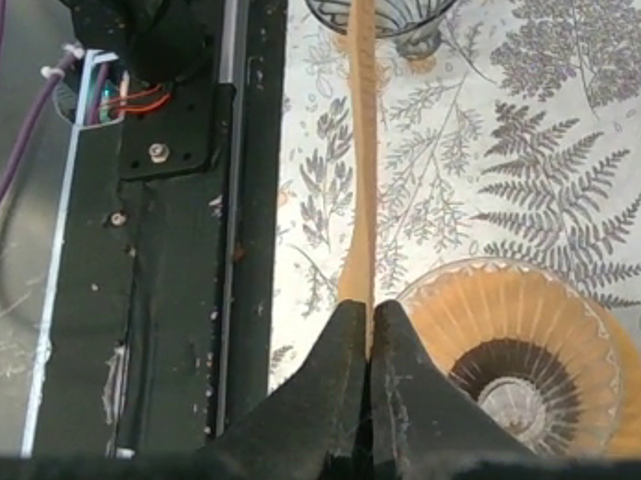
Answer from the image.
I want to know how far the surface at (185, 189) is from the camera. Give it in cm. 56.2 cm
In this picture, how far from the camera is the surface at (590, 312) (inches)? 12.6 in
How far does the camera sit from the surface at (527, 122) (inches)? 19.6 in
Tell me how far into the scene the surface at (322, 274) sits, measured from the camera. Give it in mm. 506 mm
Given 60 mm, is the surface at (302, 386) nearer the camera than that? Nope
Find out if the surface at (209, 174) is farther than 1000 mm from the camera Nope
